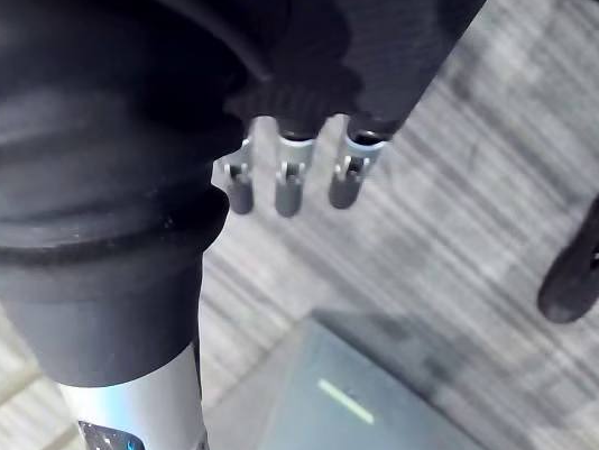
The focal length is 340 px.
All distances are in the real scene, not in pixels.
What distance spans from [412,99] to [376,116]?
11 mm

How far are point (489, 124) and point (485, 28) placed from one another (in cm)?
10.9

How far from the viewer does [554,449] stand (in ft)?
1.98

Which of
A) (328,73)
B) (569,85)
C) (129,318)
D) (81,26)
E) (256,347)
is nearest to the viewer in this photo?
(81,26)

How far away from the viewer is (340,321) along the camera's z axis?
61.8 cm

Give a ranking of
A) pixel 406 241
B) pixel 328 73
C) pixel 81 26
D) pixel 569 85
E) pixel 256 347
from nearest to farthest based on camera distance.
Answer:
pixel 81 26 < pixel 328 73 < pixel 569 85 < pixel 406 241 < pixel 256 347

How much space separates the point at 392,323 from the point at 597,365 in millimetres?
308

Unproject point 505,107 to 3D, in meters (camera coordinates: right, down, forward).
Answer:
(0.253, -0.144, 0.439)

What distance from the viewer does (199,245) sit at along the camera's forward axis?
65 millimetres

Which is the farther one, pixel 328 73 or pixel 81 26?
pixel 328 73

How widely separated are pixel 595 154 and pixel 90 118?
0.55m

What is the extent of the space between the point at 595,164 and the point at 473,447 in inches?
18.95

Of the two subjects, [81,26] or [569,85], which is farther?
[569,85]

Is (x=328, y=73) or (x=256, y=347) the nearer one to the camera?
(x=328, y=73)

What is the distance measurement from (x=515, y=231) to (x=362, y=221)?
0.21 m

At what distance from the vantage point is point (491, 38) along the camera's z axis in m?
0.42

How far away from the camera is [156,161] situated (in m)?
0.05

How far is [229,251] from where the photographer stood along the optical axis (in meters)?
0.63

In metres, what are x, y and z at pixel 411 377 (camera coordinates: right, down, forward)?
(0.205, 0.283, 0.624)

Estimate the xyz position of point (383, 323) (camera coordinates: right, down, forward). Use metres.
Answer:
(0.147, 0.175, 0.598)

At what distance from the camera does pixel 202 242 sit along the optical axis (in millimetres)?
66

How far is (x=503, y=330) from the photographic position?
54.7cm

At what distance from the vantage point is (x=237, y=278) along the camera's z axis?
0.65m
